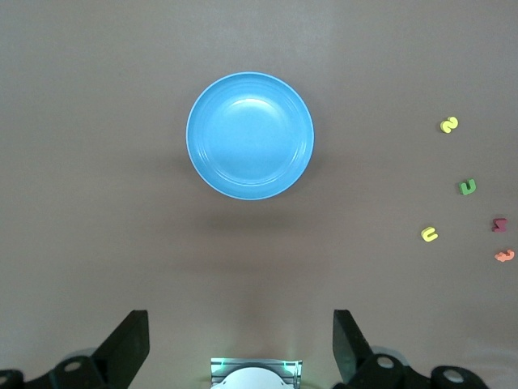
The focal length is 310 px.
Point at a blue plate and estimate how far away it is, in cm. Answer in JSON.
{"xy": [251, 136], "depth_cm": 50.2}
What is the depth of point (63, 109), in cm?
48.9
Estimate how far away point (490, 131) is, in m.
0.51
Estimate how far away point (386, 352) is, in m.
0.66
